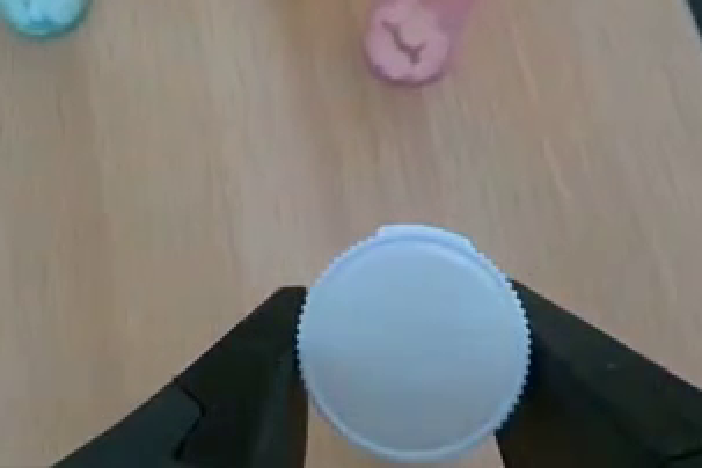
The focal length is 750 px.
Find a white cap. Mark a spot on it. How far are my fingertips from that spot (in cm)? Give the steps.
Where the fingertips would meet: at (391, 319), depth ≈ 10.9 cm
White cap: at (411, 337), depth ≈ 8.4 cm
Ahead = object depth − fingertip depth = 8.4 − 10.9 = -2.5 cm
Right of the fingertips ≈ 0.0 cm
Down from the fingertips ≈ -0.2 cm
Straight-line distance = √(ahead² + right² + down²) = √((-2.5)² + 0.0² + (-0.2)²) = 2.5 cm
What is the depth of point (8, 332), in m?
0.158
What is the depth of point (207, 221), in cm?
16.5
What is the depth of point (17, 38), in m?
0.180
